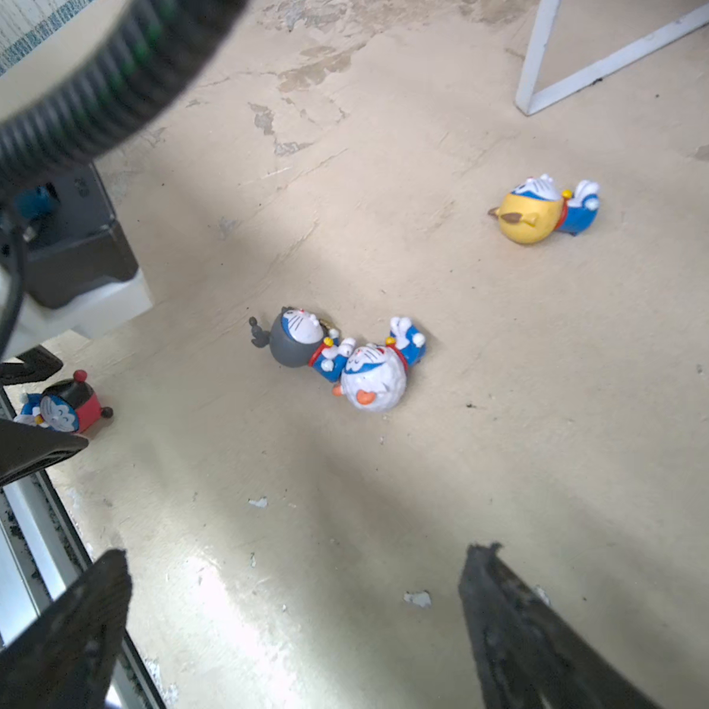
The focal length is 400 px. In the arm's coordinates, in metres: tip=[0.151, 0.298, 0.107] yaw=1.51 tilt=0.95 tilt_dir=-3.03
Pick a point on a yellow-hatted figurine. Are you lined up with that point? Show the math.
Yellow-hatted figurine: at (537, 210)
Spot straight below the gripper: (342, 569)
Error right in the picture ≈ 0.107 m
Error up in the picture ≈ 0.144 m
Picture right, in the arm's axes = (cos(yaw), sin(yaw)) = (cos(1.51), sin(1.51)) = (0.061, 0.998)
Picture up, in the arm's axes = (-sin(yaw), cos(yaw)) = (-0.998, 0.061)
Move = error right · picture right + error up · picture up = 0.107 · (0.061, 0.998) + 0.144 · (-0.998, 0.061) = (-0.137, 0.116) m
Target = tip + move = (0.151, 0.298) + (-0.137, 0.116) = (0.014, 0.414) m
Length of the move = √((-0.137)² + 0.116²) = 0.180 m
Lined up (within 0.02 m)? 0.180 ≥ 0.02, so no
